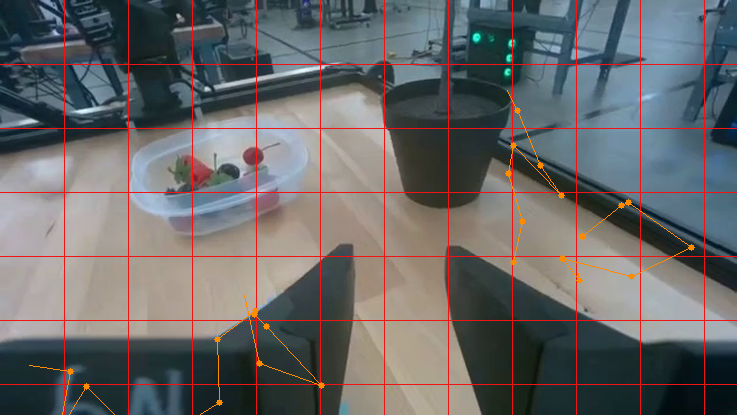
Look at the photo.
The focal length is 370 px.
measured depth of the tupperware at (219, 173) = 41 centimetres
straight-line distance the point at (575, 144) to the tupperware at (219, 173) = 225 centimetres
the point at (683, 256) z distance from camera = 28 centimetres
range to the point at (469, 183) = 35 centimetres
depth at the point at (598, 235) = 31 centimetres
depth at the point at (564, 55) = 284 centimetres
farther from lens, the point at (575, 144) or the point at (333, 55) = The point at (333, 55)
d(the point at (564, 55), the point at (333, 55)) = 200 centimetres
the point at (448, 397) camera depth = 21 centimetres
